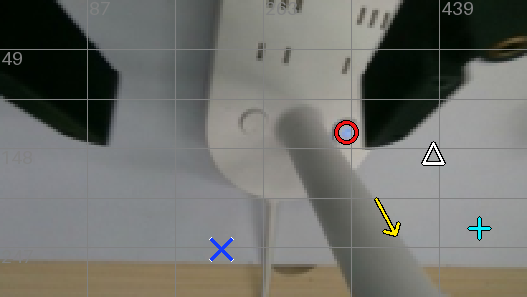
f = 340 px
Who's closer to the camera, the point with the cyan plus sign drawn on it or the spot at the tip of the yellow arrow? the spot at the tip of the yellow arrow
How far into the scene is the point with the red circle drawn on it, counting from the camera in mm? ~189 mm
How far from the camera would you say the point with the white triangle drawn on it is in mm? ~249 mm
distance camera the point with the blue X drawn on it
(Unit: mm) ~259 mm
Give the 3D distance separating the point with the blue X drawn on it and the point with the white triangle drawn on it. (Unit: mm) ~175 mm
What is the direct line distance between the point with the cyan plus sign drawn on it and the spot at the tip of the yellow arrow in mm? ~255 mm
